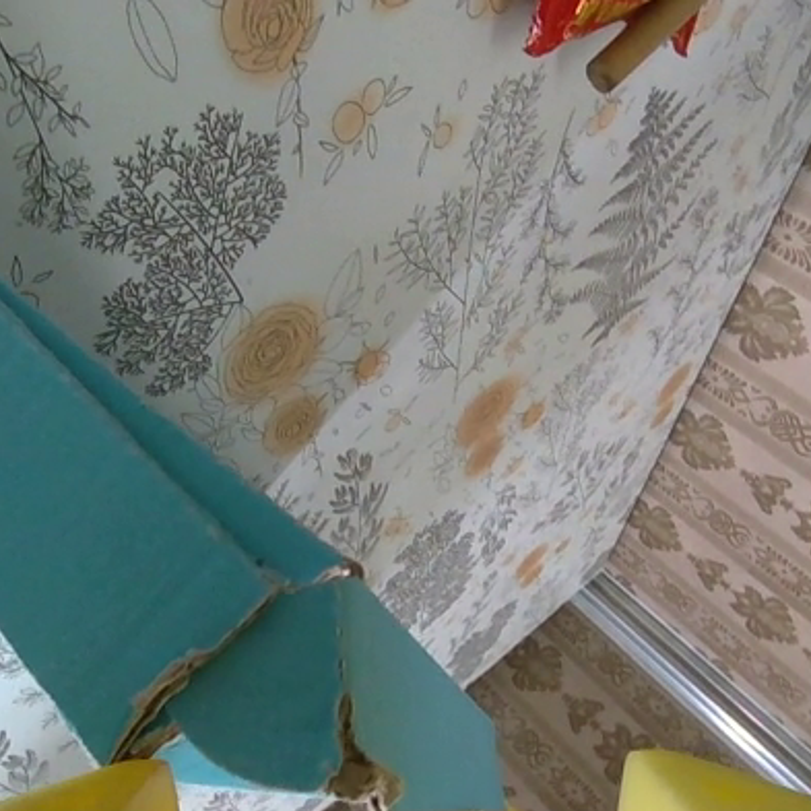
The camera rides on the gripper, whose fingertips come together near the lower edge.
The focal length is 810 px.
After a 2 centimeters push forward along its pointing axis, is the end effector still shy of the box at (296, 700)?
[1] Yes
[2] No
2
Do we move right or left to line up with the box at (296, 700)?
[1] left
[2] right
1
